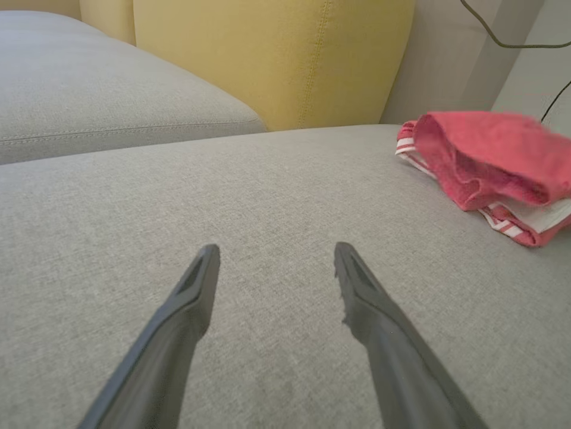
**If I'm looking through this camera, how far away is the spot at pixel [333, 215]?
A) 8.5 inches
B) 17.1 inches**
A) 8.5 inches

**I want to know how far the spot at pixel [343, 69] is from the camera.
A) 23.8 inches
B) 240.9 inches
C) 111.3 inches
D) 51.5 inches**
A) 23.8 inches

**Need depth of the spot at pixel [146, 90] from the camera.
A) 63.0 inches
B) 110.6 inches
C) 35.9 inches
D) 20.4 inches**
D) 20.4 inches

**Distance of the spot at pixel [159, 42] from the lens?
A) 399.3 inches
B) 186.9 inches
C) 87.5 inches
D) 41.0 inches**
D) 41.0 inches

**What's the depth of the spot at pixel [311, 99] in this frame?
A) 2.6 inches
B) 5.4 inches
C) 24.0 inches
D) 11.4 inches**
C) 24.0 inches

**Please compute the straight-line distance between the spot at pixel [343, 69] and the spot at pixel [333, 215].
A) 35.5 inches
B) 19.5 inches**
B) 19.5 inches

